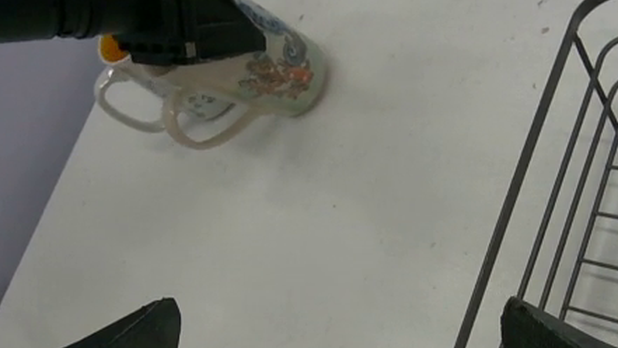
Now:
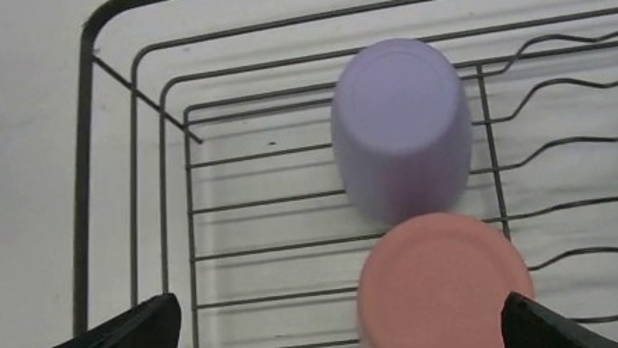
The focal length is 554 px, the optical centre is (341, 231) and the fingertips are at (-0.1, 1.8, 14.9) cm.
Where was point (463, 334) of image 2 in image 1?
out of view
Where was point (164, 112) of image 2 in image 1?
[608, 107]
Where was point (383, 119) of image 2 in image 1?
out of view
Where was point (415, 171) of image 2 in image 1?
out of view
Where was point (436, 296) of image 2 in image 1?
out of view
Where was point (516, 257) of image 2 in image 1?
out of view
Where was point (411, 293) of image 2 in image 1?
out of view
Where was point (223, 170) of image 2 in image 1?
out of view
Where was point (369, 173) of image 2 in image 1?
out of view
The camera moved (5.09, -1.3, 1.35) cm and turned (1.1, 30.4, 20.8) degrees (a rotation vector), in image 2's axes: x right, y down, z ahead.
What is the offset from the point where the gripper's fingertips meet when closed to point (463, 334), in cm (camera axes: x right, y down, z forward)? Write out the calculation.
Same point in image 1: out of view, so can't triangulate
Estimated depth ≈ 18.6 cm
Right of the camera = (x - centre x) × depth / focal length = (463 - 341) × 18.6 / 554 = 4.1 cm
Down from the camera = (y - centre y) × depth / focal length = (334 - 231) × 18.6 / 554 = 3.5 cm
From the fingertips = (right, down, depth) - fingertips = (4.1, 3.5, 18.6) - (-0.1, 1.8, 14.9) = (4.2, 1.7, 3.7) cm
Between the fingers? no
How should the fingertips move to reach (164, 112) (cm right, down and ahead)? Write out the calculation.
Same point in image 1: (608, 107)
Lens distortion: small
Corrected for the turn = (608, 107) rotated by (-1.1, -30.4, -20.8) degrees = (248, 99)
Shift in x = 248 - 164 = 84 px
Pixels from centre = 248 - 341 = -93 px
Depth = (focal length × move right - pixels from centre × move ahead) / shift = (554 × 5.09 - (-93) × 1.35) / 84 = (2819.86 - (-125.55)) / 84 = 2945.41 / 84 = 35.1 cm
Right of the camera = (x - centre x) × depth / focal length = (164 - 341) × 35.1 / 554 = -11.2 cm
Down from the camera = (y - centre y) × depth / focal length = (112 - 231) × 35.1 / 554 = -7.5 cm
From the fingertips = (right, down, depth) - fingertips = (-11.2, -7.5, 35.1) - (-0.1, 1.8, 14.9) = (-11.1, -9.3, 20.2) cm
Between the fingers? no
